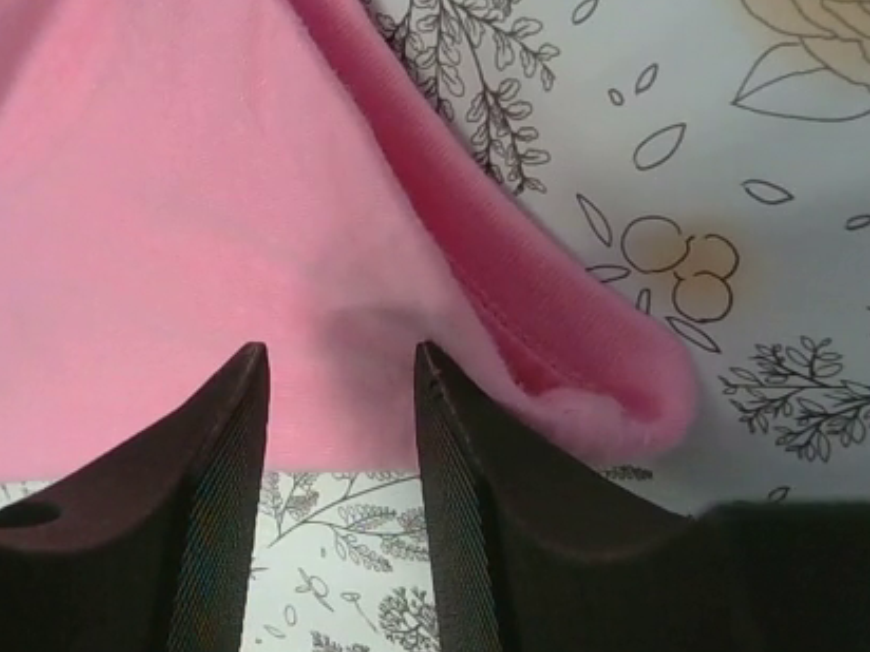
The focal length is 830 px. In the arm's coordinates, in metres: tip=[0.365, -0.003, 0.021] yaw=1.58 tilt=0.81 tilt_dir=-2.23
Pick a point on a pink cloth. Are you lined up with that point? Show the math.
Pink cloth: pixel (60, 161)
Going straight down, the gripper lands at: (375, 339)
Gap right in the picture ~ -0.094 m
Gap up in the picture ~ 0.018 m
Picture right, in the arm's axes = (cos(yaw), sin(yaw)) = (cos(1.58), sin(1.58)) = (-0.009, 1.000)
Picture up, in the arm's axes = (-sin(yaw), cos(yaw)) = (-1.000, -0.009)
Move = gap right * picture right + gap up * picture up = -0.094 * (-0.009, 1.000) + 0.018 * (-1.000, -0.009) = (-0.017, -0.094) m
New position = tip + move = (0.365, -0.003) + (-0.017, -0.094) = (0.348, -0.097) m
Length of the move = sqrt((-0.017)**2 + (-0.094)**2) = 0.096 m
Lined up (within 0.02 m)? 0.096 >= 0.02, so no
